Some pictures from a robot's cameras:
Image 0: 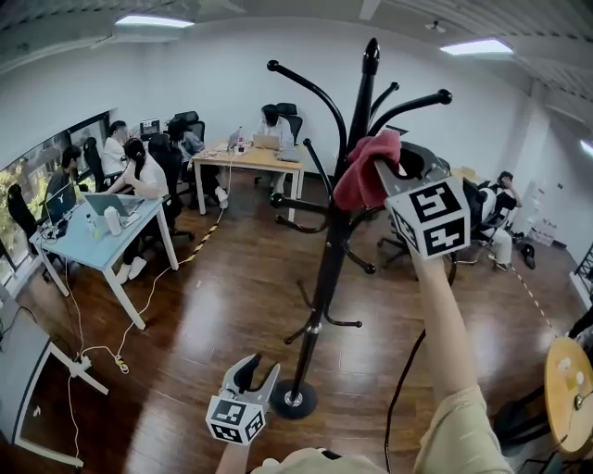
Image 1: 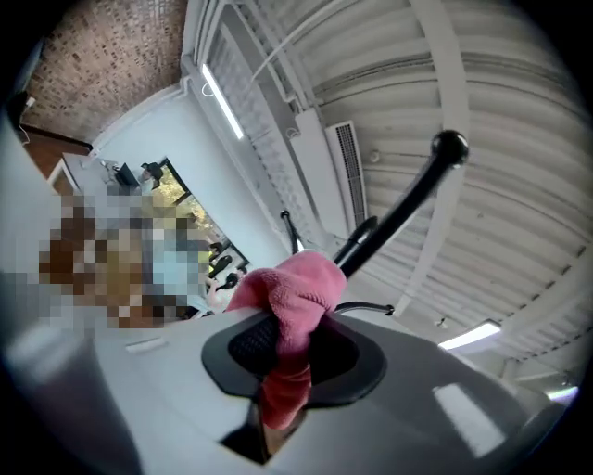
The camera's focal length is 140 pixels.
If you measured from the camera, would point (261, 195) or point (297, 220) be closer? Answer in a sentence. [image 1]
Weighing point (261, 195) against point (297, 220) for camera distance, the nearer is point (261, 195).
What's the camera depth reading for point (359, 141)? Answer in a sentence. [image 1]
Point (359, 141) has a depth from the camera of 1.19 m.
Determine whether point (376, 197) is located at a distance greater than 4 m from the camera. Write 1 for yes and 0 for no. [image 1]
0
